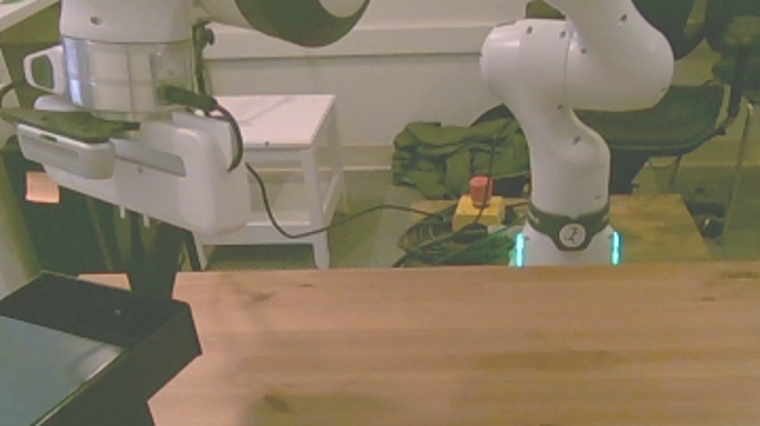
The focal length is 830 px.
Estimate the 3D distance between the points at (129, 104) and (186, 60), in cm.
5.2
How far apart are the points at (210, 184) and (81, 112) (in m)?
0.128
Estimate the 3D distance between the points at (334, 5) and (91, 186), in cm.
23.7
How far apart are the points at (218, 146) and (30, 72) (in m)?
0.167
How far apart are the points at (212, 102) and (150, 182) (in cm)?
8.3
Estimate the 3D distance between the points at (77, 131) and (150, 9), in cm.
13.0
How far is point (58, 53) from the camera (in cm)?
56.6
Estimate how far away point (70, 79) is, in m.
0.560
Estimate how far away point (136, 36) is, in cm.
54.2
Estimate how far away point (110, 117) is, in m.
0.574
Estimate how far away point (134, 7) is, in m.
0.537
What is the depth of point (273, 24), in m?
0.552
